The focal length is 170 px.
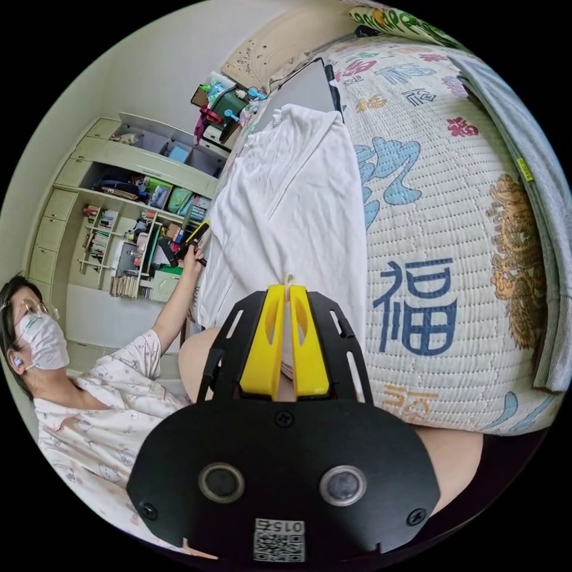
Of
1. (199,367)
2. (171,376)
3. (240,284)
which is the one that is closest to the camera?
(199,367)

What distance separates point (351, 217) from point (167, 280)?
3.766m

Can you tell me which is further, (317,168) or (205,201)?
(205,201)

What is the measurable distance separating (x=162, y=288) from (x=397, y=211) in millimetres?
3855

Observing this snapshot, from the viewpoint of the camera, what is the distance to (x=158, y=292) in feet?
9.444

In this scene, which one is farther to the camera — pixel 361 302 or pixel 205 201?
pixel 205 201

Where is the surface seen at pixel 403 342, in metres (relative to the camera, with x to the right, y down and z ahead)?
(0.162, 0.070, 0.197)

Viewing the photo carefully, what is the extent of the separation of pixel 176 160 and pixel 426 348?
470.5 cm

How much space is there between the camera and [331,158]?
0.297m

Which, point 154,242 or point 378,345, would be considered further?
point 154,242

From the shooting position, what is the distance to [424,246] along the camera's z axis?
0.190 meters

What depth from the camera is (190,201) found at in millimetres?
3136

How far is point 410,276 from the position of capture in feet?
0.665

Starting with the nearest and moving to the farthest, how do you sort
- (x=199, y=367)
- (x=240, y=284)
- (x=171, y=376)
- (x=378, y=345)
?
(x=378, y=345), (x=199, y=367), (x=240, y=284), (x=171, y=376)

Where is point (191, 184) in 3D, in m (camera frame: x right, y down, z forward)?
(-2.101, -2.375, 2.935)

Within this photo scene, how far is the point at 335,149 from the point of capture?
292mm

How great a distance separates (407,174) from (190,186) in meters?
4.166

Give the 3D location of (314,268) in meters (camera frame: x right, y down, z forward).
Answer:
(0.050, -0.043, 0.297)

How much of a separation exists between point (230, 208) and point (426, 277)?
2.210ft

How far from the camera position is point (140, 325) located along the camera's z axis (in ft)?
9.641

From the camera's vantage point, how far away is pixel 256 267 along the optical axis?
42.4cm

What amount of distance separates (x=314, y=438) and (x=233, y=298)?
0.490m

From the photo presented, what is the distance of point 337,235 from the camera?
0.885ft
